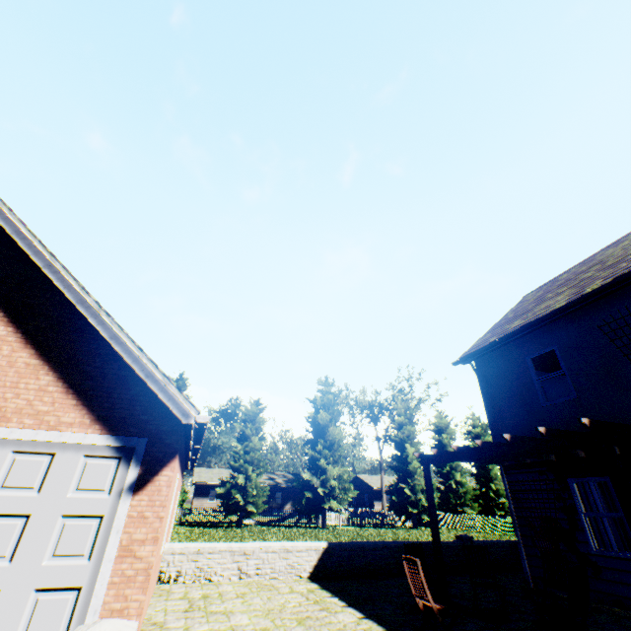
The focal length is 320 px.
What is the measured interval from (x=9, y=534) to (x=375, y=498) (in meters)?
57.0

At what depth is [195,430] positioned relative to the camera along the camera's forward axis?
6.60m

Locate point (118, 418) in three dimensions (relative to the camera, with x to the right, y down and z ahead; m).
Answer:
(-3.76, 1.97, 6.02)

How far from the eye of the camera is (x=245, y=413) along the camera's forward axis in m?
30.2

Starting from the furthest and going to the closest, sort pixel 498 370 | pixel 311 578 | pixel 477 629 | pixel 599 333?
pixel 498 370 → pixel 311 578 → pixel 599 333 → pixel 477 629

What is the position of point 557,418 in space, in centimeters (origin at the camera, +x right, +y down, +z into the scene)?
(687, 293, 896)

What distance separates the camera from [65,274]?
637 centimetres

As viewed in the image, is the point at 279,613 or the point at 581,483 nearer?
the point at 279,613

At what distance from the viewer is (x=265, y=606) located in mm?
6500

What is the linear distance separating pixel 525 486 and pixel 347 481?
21723mm

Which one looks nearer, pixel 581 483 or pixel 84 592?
pixel 84 592

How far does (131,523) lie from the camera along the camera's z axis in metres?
5.37

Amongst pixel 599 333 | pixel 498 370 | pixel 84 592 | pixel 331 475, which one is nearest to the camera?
pixel 84 592

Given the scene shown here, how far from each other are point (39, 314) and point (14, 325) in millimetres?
444

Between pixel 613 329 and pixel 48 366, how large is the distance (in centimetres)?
1291

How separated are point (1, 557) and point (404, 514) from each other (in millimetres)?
34872

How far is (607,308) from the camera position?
27.2 feet

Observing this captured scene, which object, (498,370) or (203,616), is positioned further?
(498,370)

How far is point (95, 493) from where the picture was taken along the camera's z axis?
214 inches

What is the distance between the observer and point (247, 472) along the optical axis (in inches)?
1091

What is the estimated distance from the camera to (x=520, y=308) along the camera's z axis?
13852 millimetres

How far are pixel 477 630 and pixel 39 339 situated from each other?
9.73 m

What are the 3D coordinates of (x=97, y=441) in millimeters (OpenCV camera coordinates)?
(-3977, 2289, 5746)
